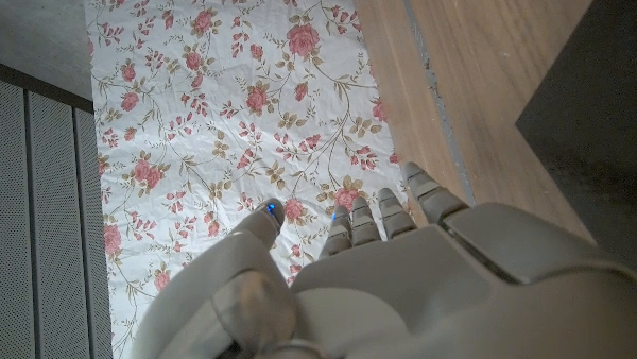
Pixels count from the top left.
How far does the camera sit from the spot at (302, 187), in millimetres? Tell me briefly.
=> 561 millimetres.
Measure the spot at (279, 56) to the spot at (552, 53), straight line. Report lengths in millimetres. Tell me briefly.
=> About 591 millimetres, straight-line.
I want to know how far the spot at (179, 23) is from the camera. Report lengths in millimetres. Tell me briefly.
=> Roughly 698 millimetres from the viewpoint.
How do the spot at (552, 53) and the spot at (372, 51) compare, which is closer to the camera? Tell me briefly.
=> The spot at (552, 53) is in front.
From this vantage point, how far off is the spot at (119, 156), in millimetres? Tell me briefly.
=> Roughly 681 millimetres from the viewpoint.
Need depth of the spot at (536, 119) from the camera. Report lengths in millimetres. Tell me briefly.
=> Close to 112 millimetres.
please estimate depth for the spot at (279, 56)
Report lengths in millimetres. Tell me briefly.
=> Roughly 619 millimetres from the viewpoint.
